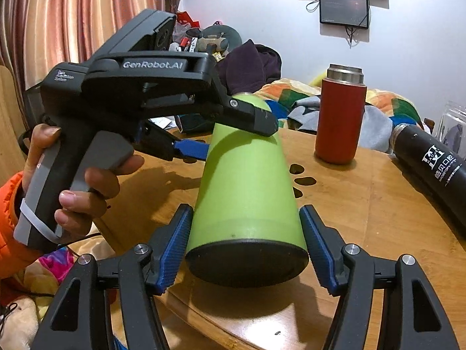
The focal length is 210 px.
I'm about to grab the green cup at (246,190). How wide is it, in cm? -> 5.6 cm
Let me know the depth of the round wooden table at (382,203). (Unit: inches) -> 7.2 in
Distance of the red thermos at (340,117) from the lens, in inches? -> 8.9 in
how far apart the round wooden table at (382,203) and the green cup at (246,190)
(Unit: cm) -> 17.4 cm
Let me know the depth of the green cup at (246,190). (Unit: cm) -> 10.2 cm
